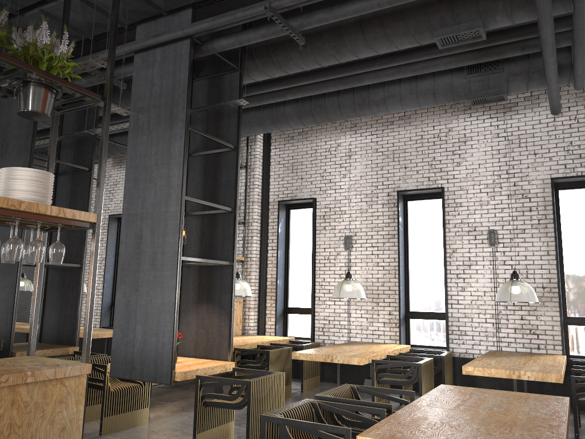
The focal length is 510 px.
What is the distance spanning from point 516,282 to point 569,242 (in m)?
2.06

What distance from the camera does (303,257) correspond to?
9969mm

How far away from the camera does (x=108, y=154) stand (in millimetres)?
10540

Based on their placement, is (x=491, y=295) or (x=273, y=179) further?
(x=273, y=179)

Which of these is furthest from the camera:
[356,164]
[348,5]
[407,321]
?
[356,164]

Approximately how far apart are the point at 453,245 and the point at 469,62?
10.2 feet

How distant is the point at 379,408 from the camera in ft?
11.8

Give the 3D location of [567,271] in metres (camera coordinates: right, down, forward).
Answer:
(4.19, 0.96, 7.73)

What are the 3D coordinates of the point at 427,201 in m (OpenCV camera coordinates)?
(2.38, -0.13, 8.95)

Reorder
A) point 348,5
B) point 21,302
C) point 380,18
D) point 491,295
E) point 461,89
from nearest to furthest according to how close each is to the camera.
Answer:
point 348,5, point 380,18, point 461,89, point 491,295, point 21,302

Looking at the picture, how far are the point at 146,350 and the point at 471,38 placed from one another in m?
4.69

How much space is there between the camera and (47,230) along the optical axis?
3.73 meters

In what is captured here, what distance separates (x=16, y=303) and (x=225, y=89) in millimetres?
3697

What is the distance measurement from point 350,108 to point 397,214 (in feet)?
7.08

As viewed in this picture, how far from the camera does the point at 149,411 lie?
21.4ft

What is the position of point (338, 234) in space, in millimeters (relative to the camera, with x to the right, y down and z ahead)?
(848, 470, 9341)

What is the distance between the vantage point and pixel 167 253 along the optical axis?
513 cm

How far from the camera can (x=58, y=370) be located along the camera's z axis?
308 cm

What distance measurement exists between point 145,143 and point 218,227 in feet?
4.32

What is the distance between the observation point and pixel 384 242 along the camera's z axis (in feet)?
29.2

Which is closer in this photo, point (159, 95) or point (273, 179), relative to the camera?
point (159, 95)

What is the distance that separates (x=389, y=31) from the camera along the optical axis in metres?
5.55

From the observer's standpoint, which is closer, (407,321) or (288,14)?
(288,14)
